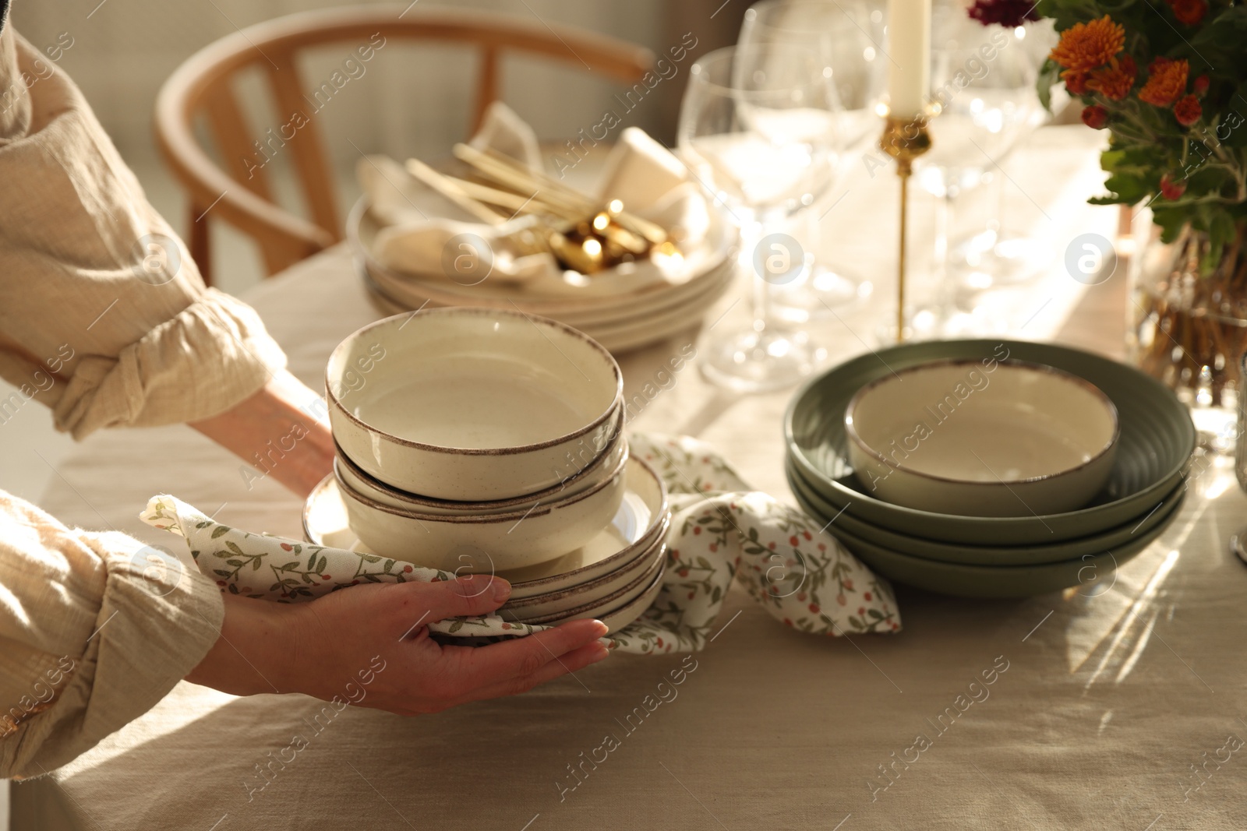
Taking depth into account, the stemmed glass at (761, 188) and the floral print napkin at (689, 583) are 35 cm apart.
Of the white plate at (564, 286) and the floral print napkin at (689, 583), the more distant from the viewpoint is the white plate.
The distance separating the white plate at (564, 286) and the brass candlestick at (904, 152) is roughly 25 cm.
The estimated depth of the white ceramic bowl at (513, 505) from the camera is 90 cm.
